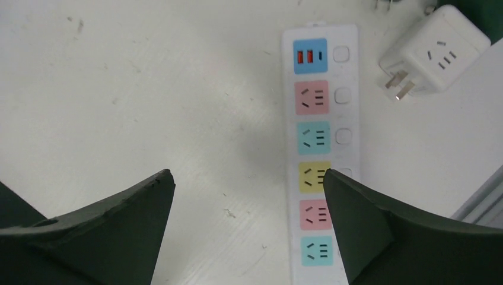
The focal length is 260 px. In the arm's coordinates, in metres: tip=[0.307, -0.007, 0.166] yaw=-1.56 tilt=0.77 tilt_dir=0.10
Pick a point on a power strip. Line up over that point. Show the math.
Power strip: pixel (318, 47)
Going straight down, the gripper lands at: (262, 145)
Gap right in the image ≈ 0.059 m
Gap up in the image ≈ 0.102 m
Image right, in the arm's axes = (cos(yaw), sin(yaw)) = (cos(-1.56), sin(-1.56)) = (0.011, -1.000)
Image up, in the arm's axes = (-sin(yaw), cos(yaw)) = (1.000, 0.011)
Move = gap right · image right + gap up · image up = 0.059 · (0.011, -1.000) + 0.102 · (1.000, 0.011) = (0.103, -0.058) m
New position = tip + move = (0.307, -0.007) + (0.103, -0.058) = (0.410, -0.065) m
Distance to move = √(0.103² + (-0.058)²) = 0.118 m
Lined up already (within 0.02 m)? 0.118 ≥ 0.02, so no
